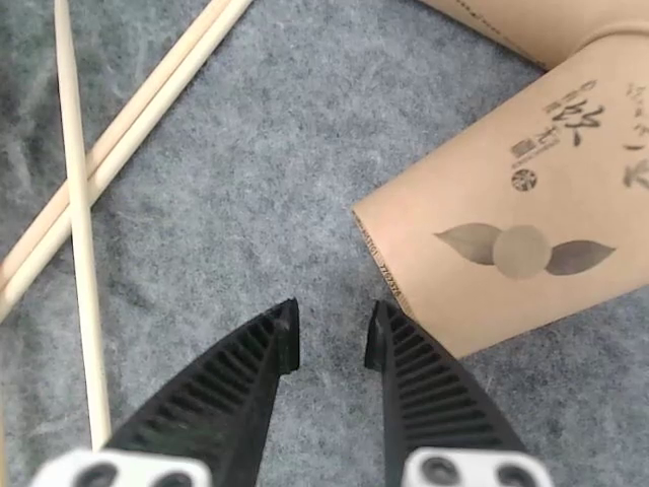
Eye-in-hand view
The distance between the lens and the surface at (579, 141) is 4.2in.
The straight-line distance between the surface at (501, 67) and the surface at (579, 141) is 3.3in.
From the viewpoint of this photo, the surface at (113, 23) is 6.6in away.
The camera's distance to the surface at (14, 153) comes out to 6.2in.
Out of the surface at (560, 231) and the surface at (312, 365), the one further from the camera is the surface at (312, 365).
